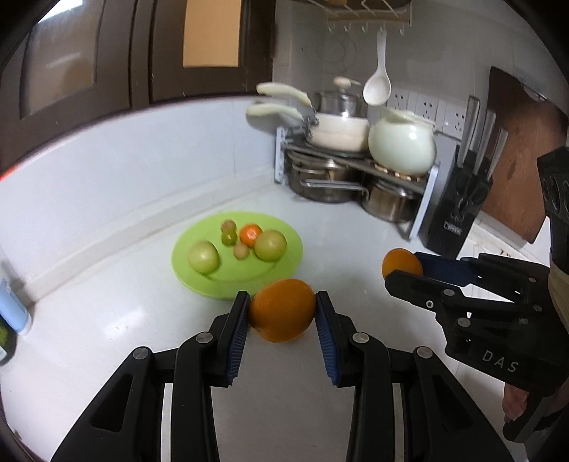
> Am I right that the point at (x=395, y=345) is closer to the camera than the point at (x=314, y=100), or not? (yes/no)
Yes.
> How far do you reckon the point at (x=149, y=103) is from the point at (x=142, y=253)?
Approx. 321 mm.
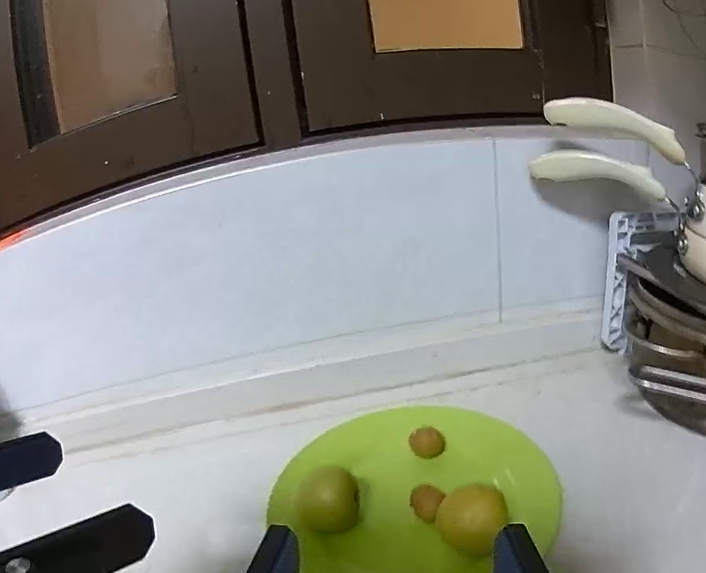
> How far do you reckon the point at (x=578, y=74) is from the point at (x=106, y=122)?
Approx. 524 mm.
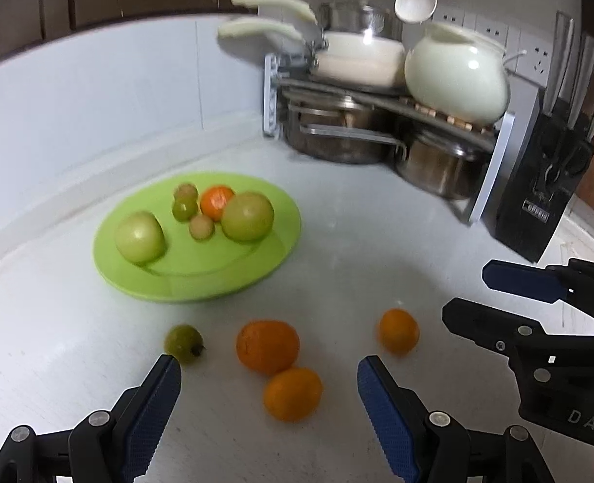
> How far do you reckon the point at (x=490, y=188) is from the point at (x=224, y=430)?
Approx. 391 mm.
